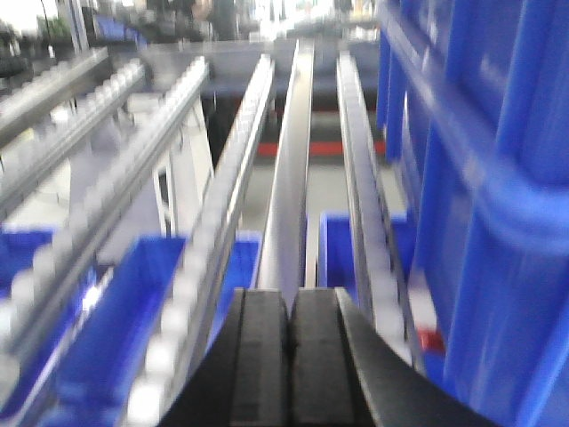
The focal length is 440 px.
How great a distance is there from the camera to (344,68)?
2.766 feet

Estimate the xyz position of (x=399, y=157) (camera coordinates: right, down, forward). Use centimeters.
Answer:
(13.9, -4.9, 53.4)

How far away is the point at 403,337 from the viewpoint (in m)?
0.320

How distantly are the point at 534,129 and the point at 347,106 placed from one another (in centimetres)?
52.5

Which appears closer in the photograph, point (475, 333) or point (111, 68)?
point (475, 333)

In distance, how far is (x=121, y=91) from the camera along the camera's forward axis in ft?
2.852

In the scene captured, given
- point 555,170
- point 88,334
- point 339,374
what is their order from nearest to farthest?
point 339,374
point 555,170
point 88,334

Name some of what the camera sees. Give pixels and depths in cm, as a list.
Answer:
- rails (290, 177): 52.5 cm
- blue bin (480, 177): 20.1 cm

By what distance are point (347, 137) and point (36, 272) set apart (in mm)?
400

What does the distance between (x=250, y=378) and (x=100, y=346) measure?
3.093 feet

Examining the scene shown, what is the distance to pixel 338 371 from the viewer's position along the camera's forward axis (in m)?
0.085

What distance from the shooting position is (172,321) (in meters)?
0.342

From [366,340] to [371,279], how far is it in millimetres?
287

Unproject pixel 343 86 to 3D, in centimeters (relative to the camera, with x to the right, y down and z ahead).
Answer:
(10.4, -19.5, 77.5)

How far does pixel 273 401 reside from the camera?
74 millimetres

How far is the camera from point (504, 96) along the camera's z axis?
20.2 centimetres

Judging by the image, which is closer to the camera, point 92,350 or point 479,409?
point 479,409

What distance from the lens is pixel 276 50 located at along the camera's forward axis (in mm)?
908
